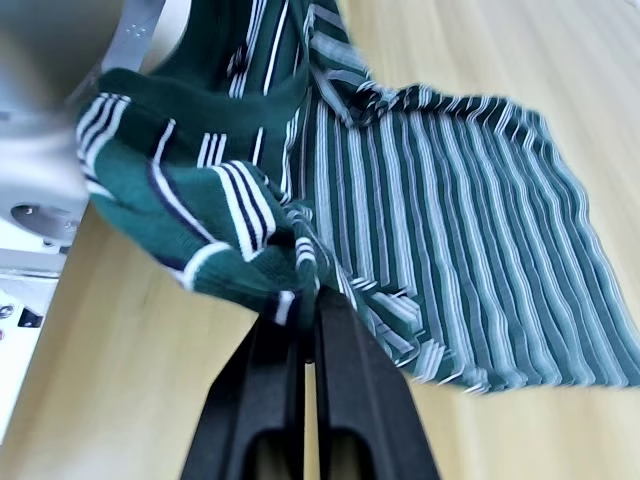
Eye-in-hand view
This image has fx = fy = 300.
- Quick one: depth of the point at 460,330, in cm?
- 20.8 centimetres
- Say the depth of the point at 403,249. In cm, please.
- 24.3 centimetres
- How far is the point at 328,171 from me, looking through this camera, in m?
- 0.262 metres
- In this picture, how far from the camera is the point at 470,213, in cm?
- 27.2 centimetres
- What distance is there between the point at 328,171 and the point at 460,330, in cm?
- 16.2 centimetres
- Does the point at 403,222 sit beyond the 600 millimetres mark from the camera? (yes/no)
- No
